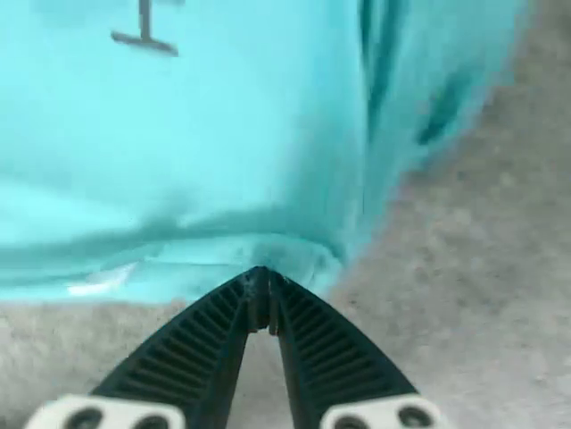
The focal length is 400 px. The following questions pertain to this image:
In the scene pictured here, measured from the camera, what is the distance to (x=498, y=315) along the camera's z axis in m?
0.176

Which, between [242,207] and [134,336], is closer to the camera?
[242,207]

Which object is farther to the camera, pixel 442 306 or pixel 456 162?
pixel 442 306

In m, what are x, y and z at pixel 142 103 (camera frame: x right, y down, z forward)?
(-0.052, -0.038, 0.137)

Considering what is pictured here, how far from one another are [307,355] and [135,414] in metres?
0.039

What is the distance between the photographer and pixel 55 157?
5.61 inches

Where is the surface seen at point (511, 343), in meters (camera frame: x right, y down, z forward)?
(0.099, 0.058, 0.184)

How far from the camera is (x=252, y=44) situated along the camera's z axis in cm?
12.8

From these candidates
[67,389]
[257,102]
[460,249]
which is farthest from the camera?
[67,389]

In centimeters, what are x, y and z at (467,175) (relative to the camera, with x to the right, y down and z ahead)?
(6.2, -1.4, 14.4)

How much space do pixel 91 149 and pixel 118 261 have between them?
0.151 feet

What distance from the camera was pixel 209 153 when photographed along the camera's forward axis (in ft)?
0.459

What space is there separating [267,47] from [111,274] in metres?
0.107

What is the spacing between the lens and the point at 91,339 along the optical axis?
0.196m

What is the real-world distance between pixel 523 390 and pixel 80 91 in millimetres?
234

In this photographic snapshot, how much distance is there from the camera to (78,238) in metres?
0.157

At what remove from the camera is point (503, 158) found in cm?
14.0

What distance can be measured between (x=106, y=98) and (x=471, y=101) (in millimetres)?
122

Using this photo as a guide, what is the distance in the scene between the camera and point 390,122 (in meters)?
0.137

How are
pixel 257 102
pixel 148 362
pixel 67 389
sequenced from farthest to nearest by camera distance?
pixel 67 389 → pixel 257 102 → pixel 148 362

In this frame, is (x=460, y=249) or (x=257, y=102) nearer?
(x=257, y=102)

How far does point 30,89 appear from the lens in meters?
0.137

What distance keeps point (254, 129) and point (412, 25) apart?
0.058 meters
